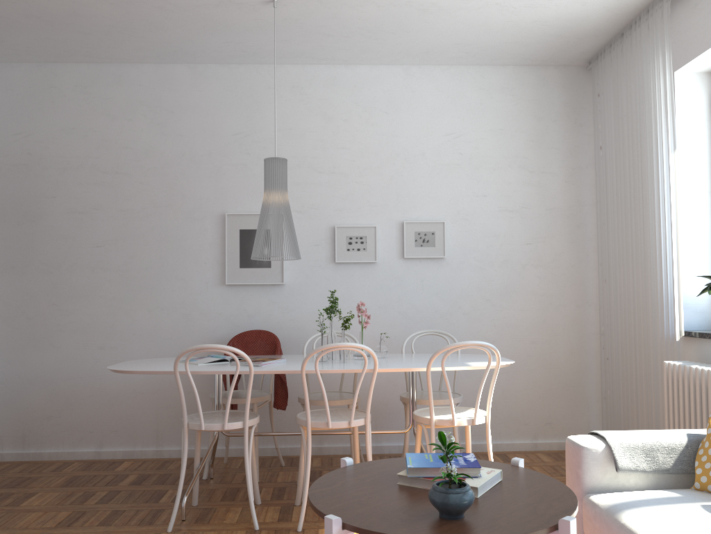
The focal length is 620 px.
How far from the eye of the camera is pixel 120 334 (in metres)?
4.51

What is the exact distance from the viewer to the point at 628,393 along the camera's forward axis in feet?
13.3

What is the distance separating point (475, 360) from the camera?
3559 mm

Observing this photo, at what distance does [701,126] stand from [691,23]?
576mm

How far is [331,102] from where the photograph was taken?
4.64 meters

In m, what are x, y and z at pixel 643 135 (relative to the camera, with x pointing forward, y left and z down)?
(3.83, -1.79, -0.88)

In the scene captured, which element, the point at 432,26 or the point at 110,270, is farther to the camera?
the point at 110,270

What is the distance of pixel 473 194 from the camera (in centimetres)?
466

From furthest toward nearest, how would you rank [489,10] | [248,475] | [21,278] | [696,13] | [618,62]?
[21,278] > [618,62] > [489,10] > [696,13] > [248,475]

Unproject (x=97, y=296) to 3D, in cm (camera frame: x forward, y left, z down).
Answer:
(451, 189, 14)

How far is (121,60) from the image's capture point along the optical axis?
4.54m

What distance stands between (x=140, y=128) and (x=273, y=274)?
147 centimetres

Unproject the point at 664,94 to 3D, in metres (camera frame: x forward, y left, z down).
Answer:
(3.57, -1.79, -1.06)

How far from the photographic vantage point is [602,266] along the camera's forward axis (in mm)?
4401

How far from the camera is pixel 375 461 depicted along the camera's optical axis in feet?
5.63

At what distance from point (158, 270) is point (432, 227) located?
6.72 ft

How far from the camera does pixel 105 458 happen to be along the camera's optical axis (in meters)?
4.45

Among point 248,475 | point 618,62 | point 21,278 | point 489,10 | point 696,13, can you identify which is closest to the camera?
point 248,475

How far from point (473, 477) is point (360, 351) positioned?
161 centimetres

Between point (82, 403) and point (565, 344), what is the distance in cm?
360

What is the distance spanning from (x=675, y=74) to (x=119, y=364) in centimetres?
364

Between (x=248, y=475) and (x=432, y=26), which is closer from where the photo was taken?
(x=248, y=475)

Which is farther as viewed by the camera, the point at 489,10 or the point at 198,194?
the point at 198,194
